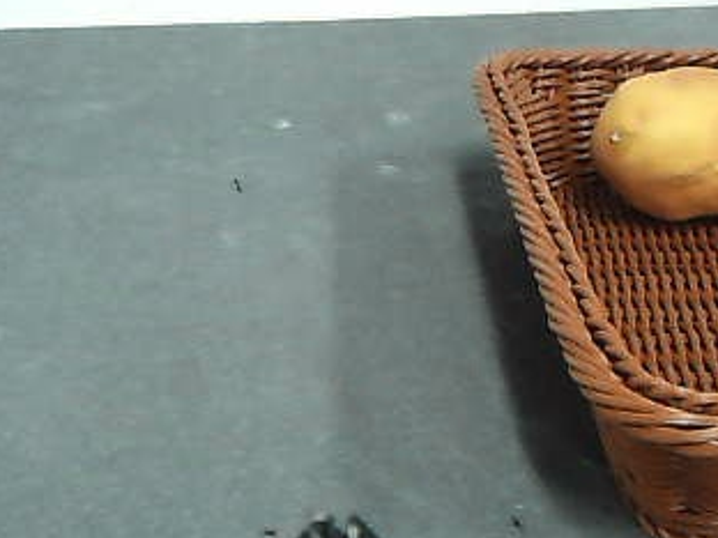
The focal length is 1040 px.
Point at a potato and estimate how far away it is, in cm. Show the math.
Position in the image: (684, 139)
Opposite edges: (692, 67), (692, 217)
Apparent span = 217 − 67 = 150 px
True span ≈ 6.2 cm
Distance from the camera = focal length × true span ÷ apparent span = 1040 × 6.2 ÷ 150 = 43.0 cm
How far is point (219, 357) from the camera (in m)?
0.39
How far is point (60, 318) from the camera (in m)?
0.41
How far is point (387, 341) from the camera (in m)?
0.40
